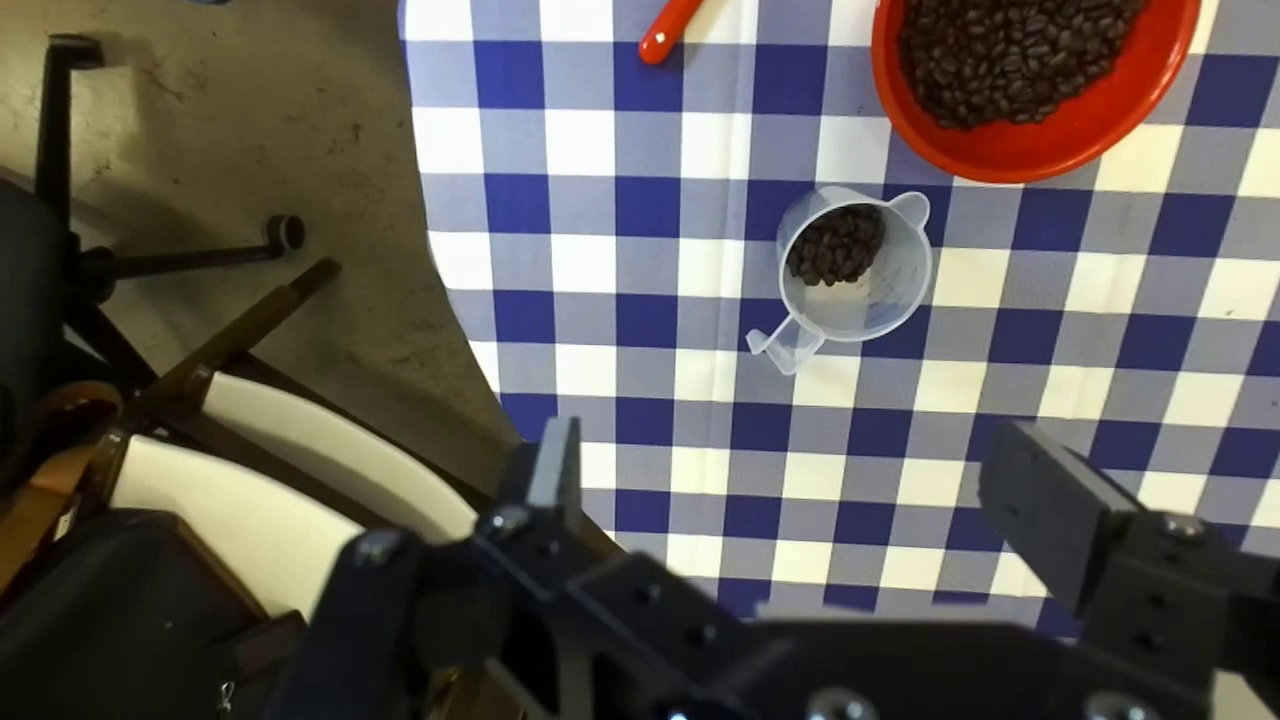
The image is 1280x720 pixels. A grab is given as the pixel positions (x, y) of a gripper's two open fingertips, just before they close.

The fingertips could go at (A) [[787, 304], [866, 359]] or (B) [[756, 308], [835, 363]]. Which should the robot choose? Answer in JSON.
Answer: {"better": "B", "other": "finger_hits_object"}

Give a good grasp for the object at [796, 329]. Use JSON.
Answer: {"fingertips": [[761, 315], [833, 343]]}

